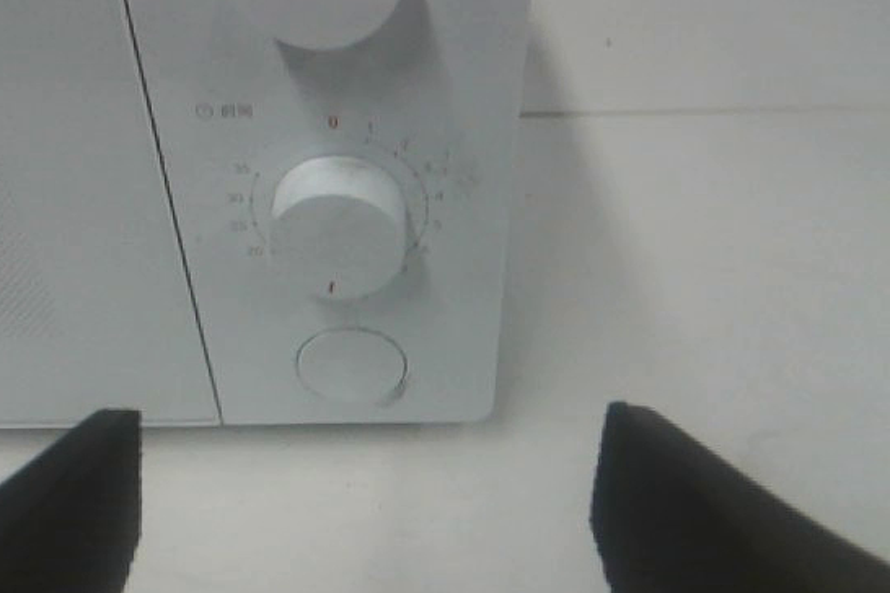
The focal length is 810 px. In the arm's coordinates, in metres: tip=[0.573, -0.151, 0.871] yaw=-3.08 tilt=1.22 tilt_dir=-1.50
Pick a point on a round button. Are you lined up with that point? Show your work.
Round button: at (354, 367)
Where the gripper would land if lowered straight down: below the picture
Gap right in the picture: about -0.003 m
Gap up in the picture: about 0.101 m
Picture right, in the arm's axes = (cos(yaw), sin(yaw)) = (cos(-3.08), sin(-3.08)) = (-0.998, -0.062)
Picture up, in the arm's axes = (-sin(yaw), cos(yaw)) = (0.062, -0.998)
Move = gap right * picture right + gap up * picture up = -0.003 * (-0.998, -0.062) + 0.101 * (0.062, -0.998) = (0.009, -0.101) m
Target = tip + move = (0.573, -0.151) + (0.009, -0.101) = (0.582, -0.252) m
Length of the move = sqrt(0.009^2 + (-0.101)^2) = 0.101 m
Lined up (within 0.02 m)? 0.101 >= 0.02, so no
